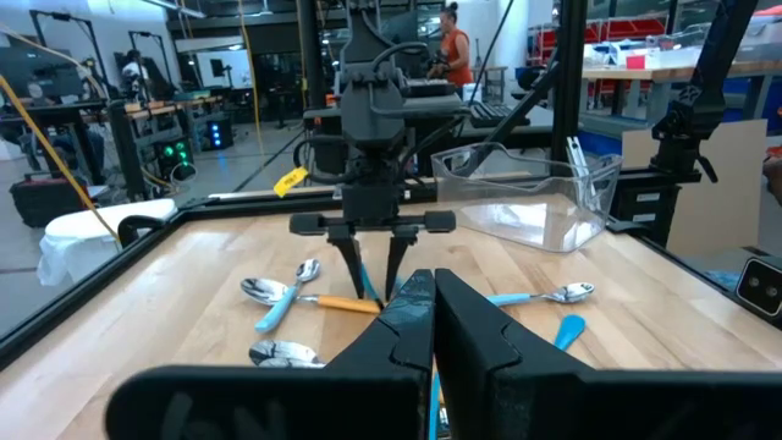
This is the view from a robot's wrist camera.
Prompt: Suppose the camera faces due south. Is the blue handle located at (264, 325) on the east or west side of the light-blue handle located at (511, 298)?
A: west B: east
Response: B

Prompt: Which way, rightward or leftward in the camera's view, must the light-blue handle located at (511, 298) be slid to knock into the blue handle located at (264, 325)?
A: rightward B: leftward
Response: B

